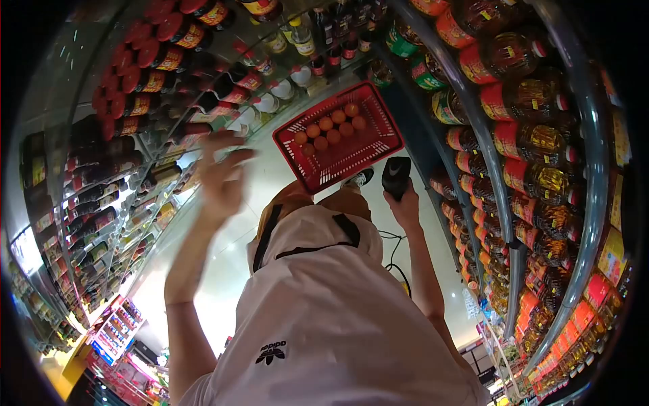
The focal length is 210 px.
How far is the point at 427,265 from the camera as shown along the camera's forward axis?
46.1cm

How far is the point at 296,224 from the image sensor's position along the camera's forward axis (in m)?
0.503

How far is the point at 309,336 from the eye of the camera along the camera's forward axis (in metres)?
0.221

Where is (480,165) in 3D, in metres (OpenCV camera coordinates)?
(0.627, -0.181, 0.628)

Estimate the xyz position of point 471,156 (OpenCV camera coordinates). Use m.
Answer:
(0.627, -0.227, 0.682)

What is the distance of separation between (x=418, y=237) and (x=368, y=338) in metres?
0.328

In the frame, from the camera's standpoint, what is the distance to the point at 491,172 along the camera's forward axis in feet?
1.581

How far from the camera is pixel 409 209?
1.565 feet

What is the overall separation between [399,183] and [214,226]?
0.422 meters

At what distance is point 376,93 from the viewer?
0.722 meters

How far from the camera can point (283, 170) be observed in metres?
1.661

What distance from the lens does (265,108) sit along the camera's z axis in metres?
0.846

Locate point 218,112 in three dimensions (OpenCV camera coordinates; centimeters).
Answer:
(-32.8, -31.3, 54.8)

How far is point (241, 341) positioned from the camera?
0.235 metres
